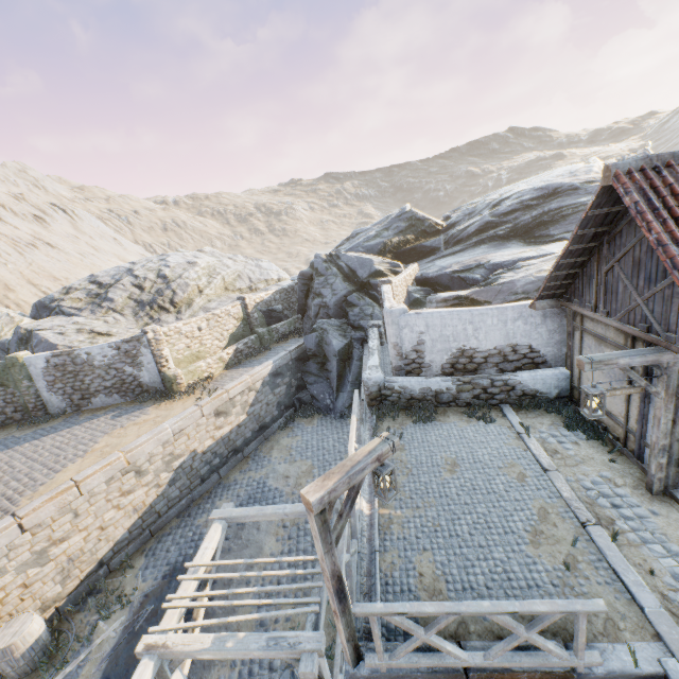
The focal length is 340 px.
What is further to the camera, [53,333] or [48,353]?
[53,333]

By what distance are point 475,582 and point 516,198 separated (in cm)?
2323

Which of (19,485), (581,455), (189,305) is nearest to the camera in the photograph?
(581,455)

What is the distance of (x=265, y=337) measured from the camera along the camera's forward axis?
66.9ft

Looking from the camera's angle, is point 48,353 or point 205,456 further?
point 48,353

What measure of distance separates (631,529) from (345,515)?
5.42 m

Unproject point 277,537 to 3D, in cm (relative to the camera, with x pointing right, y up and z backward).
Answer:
(-205, -653, -1121)

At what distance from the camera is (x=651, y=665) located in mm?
4266

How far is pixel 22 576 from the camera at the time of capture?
30.5 feet

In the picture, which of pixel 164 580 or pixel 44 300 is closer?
pixel 164 580

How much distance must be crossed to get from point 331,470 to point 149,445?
10.5m

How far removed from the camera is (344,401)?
17375 mm

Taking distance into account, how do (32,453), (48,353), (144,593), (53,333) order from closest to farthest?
(144,593) < (32,453) < (48,353) < (53,333)

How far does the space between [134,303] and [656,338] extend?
25349mm

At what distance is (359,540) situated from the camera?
6629mm

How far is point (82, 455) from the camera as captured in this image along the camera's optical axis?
472 inches

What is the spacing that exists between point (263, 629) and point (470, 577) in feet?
19.9

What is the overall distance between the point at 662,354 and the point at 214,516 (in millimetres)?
9733

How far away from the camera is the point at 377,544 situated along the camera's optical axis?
21.2ft

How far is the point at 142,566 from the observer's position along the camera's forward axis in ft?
36.4

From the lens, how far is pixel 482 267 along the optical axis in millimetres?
17578

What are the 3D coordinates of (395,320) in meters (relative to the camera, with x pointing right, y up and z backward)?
(1.76, 0.59, -10.71)

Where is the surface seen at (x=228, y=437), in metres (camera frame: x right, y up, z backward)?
(-4.96, -4.39, -15.20)
